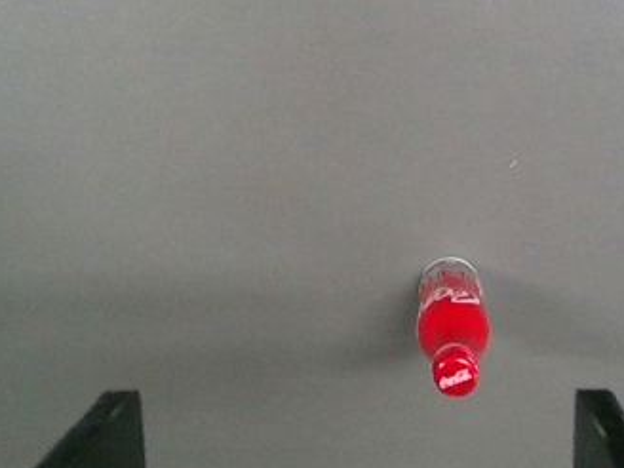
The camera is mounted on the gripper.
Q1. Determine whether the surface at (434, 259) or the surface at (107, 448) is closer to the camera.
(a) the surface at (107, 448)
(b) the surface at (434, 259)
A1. (a) the surface at (107, 448)

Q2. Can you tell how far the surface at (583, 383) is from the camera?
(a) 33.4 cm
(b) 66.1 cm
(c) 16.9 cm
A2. (b) 66.1 cm

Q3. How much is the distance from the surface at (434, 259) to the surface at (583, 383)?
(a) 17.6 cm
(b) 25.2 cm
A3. (a) 17.6 cm

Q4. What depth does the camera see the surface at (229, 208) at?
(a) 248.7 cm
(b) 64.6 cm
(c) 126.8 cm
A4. (b) 64.6 cm

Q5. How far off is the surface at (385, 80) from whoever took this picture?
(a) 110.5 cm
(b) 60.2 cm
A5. (b) 60.2 cm

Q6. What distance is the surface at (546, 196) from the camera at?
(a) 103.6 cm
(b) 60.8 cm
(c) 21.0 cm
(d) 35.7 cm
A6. (b) 60.8 cm

